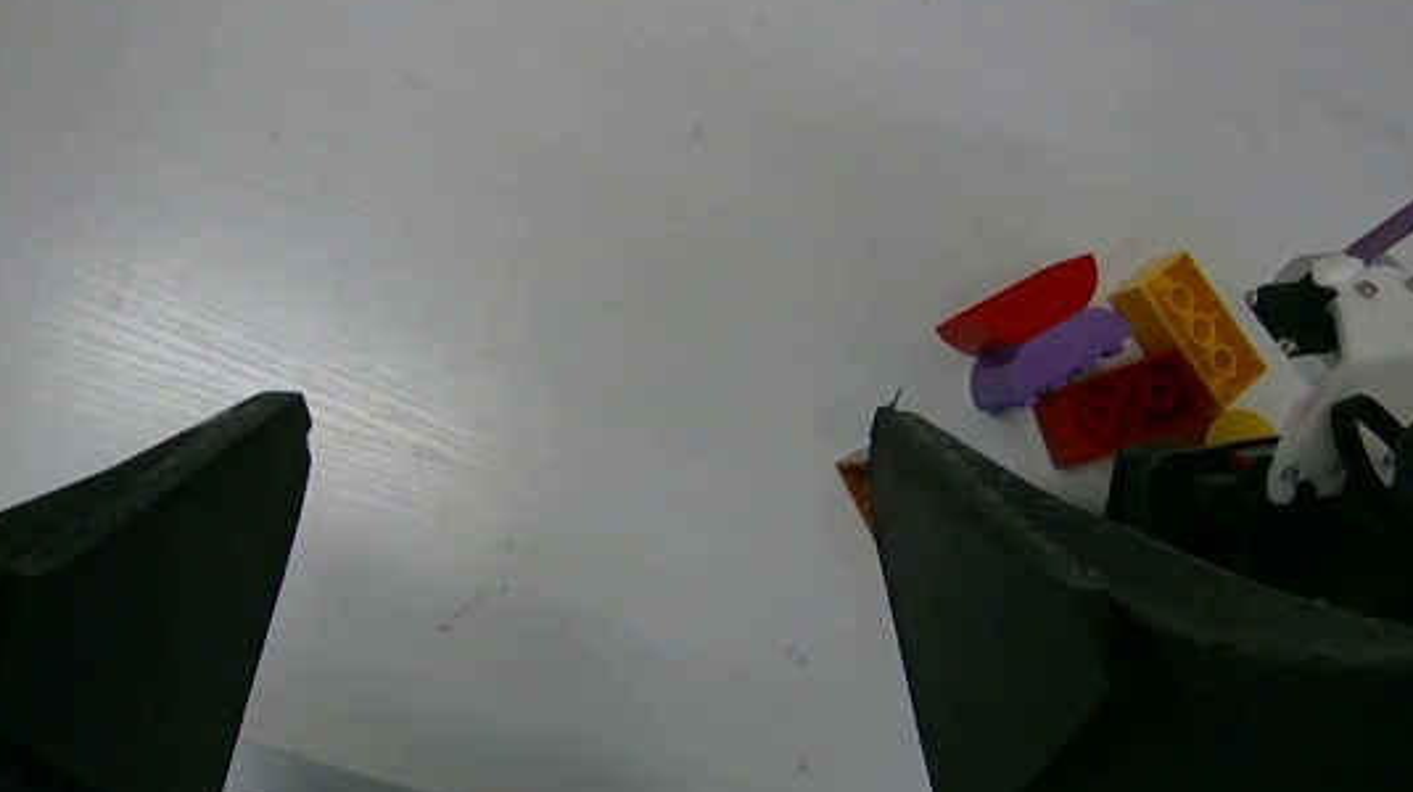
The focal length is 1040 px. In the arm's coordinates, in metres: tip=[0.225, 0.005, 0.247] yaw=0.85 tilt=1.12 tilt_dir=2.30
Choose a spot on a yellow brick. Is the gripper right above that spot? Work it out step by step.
Yellow brick: at (1171, 307)
Going straight down, the gripper lands at: (450, 499)
Offset right in the picture: about 0.295 m
Offset up in the picture: about 0.084 m
Picture right, in the arm's axes = (cos(yaw), sin(yaw)) = (cos(0.85), sin(0.85)) = (0.660, 0.751)
Picture up, in the arm's axes = (-sin(yaw), cos(yaw)) = (-0.751, 0.660)
Move = offset right * picture right + offset up * picture up = 0.295 * (0.660, 0.751) + 0.084 * (-0.751, 0.660) = (0.132, 0.277) m
New position = tip + move = (0.225, 0.005) + (0.132, 0.277) = (0.357, 0.282) m
Length of the move = sqrt(0.132^2 + 0.277^2) = 0.307 m
Lined up (within 0.02 m)? 0.307 >= 0.02, so no
